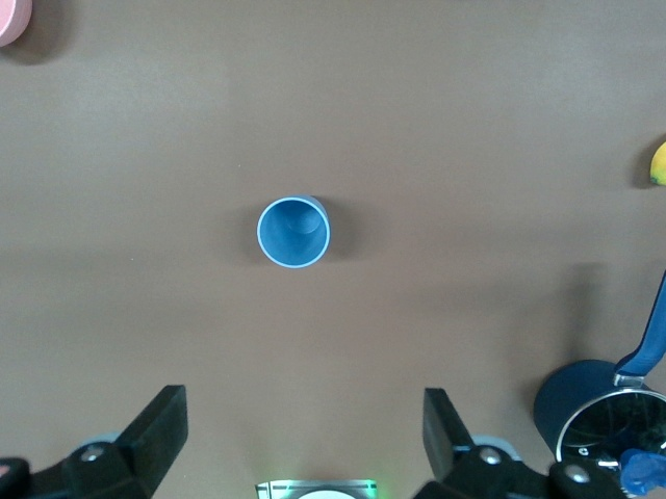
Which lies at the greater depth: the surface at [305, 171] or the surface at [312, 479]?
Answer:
The surface at [312, 479].
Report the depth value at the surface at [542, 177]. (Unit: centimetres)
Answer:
51.3 centimeters.
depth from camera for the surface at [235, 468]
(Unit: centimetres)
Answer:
64.9 centimeters.
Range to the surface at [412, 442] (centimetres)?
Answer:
62.7 centimeters.
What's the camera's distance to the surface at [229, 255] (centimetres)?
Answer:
55.2 centimeters.
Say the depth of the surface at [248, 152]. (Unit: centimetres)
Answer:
51.5 centimeters.
